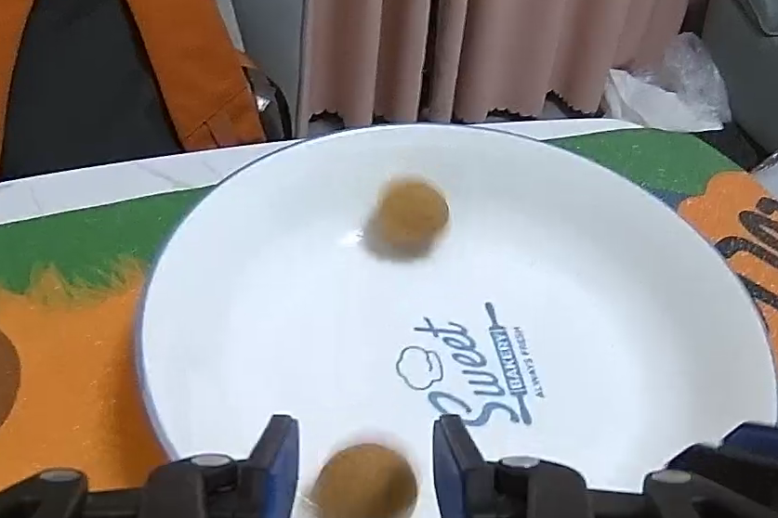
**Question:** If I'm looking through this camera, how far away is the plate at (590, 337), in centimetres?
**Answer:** I'd estimate 24.7 cm.

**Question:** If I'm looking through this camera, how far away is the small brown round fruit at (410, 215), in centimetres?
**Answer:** I'd estimate 26.3 cm.

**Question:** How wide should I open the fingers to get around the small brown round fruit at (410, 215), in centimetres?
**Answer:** I'd estimate 2.7 cm.

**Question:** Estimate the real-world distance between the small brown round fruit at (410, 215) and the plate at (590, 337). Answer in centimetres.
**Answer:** Around 8.2 cm.

